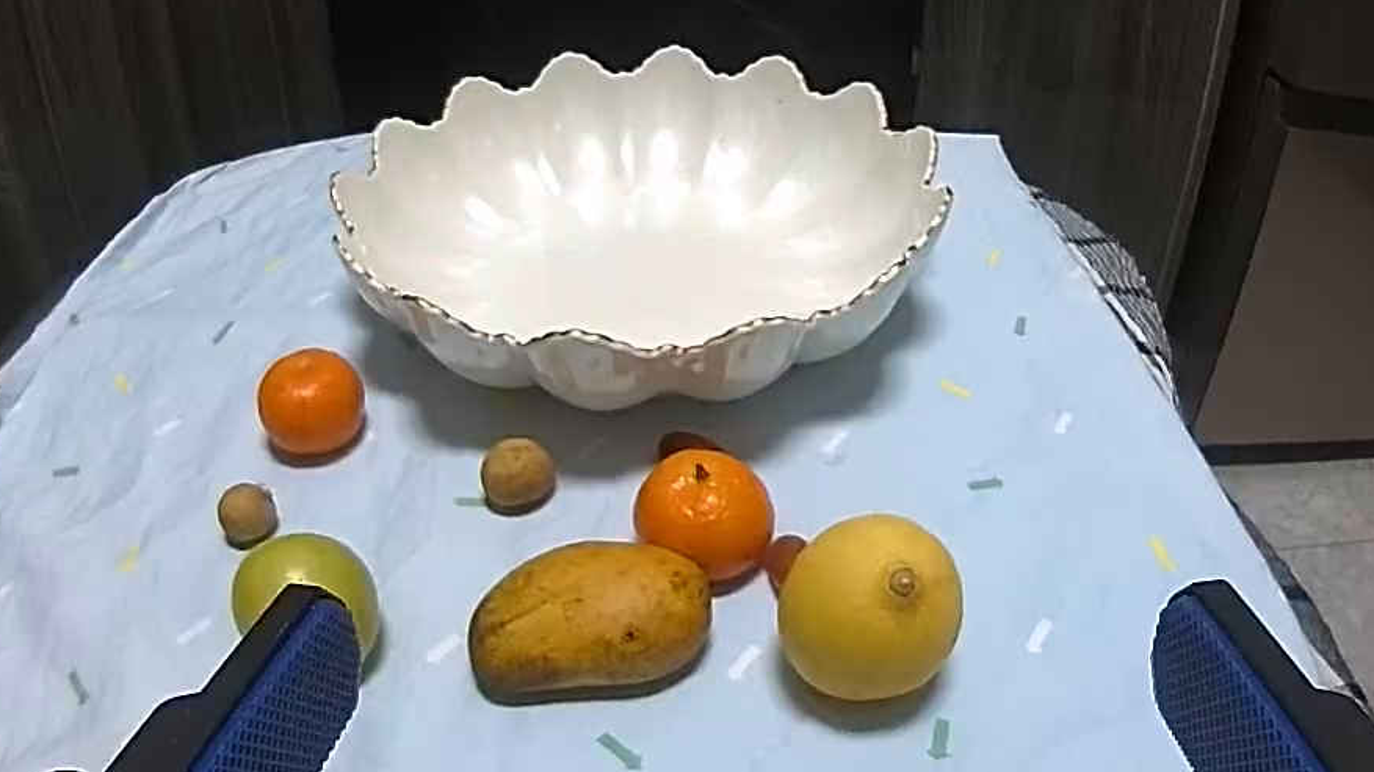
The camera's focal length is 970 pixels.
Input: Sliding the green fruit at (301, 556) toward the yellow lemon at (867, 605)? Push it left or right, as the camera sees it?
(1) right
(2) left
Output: 1
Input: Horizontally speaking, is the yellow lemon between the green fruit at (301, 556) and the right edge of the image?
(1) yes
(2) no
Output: 1
